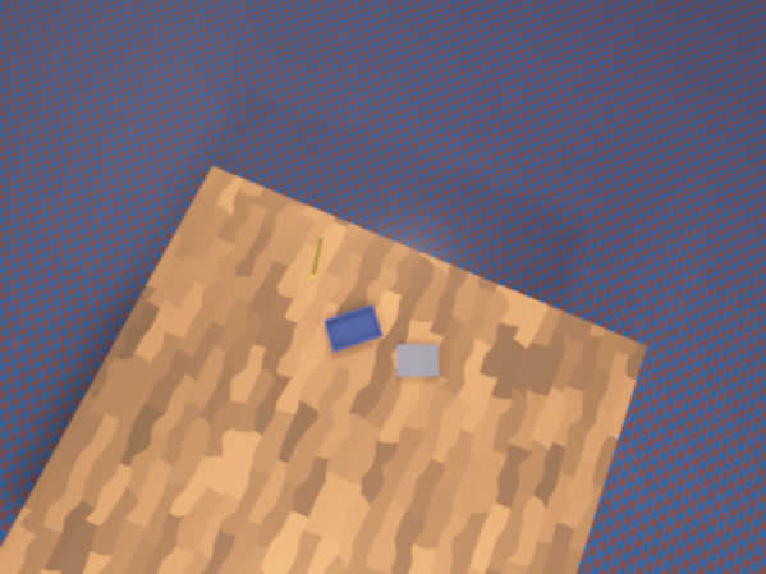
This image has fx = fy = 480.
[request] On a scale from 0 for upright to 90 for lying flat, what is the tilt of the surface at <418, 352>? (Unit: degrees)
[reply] 90
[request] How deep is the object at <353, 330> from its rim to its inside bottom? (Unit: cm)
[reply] 1
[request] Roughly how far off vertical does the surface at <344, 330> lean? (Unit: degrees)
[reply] 90
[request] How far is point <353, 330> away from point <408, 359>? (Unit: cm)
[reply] 14
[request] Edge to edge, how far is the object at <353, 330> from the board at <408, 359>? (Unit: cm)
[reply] 4
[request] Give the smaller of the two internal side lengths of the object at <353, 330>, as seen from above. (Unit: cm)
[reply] 6
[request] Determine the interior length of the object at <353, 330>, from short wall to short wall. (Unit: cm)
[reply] 10
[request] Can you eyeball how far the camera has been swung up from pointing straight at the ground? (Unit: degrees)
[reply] 10
